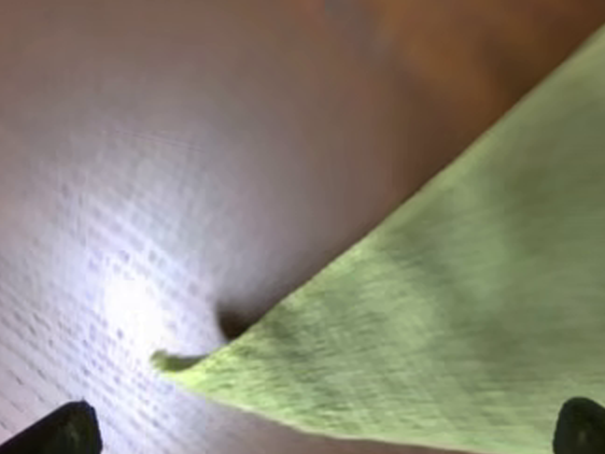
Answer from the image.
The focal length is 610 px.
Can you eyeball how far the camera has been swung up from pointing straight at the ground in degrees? 15
